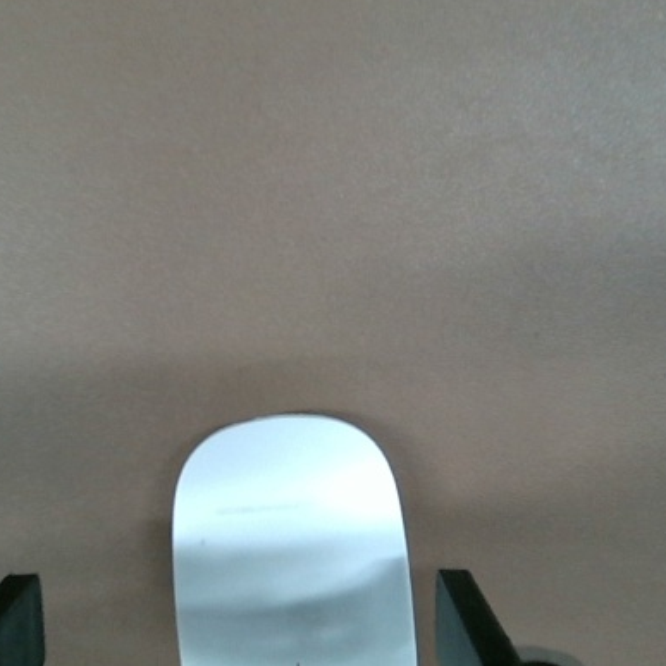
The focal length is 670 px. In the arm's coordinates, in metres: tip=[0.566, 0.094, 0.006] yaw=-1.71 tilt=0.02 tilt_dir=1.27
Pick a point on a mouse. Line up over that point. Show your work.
Mouse: pixel (289, 551)
Going straight down, the gripper lands at: (243, 576)
Gap right in the image ≈ 0.012 m
Gap up in the image ≈ 0.007 m
Image right, in the arm's axes = (cos(yaw), sin(yaw)) = (cos(-1.71), sin(-1.71)) = (-0.139, -0.990)
Image up, in the arm's axes = (-sin(yaw), cos(yaw)) = (0.990, -0.139)
Move = gap right × image right + gap up × image up = 0.012 × (-0.139, -0.990) + 0.007 × (0.990, -0.139) = (0.005, -0.013) m
New position = tip + move = (0.566, 0.094) + (0.005, -0.013) = (0.571, 0.081) m
Distance to move = √(0.005² + (-0.013)²) = 0.014 m
Already lined up (within 0.02 m)? 0.014 < 0.02, so yes
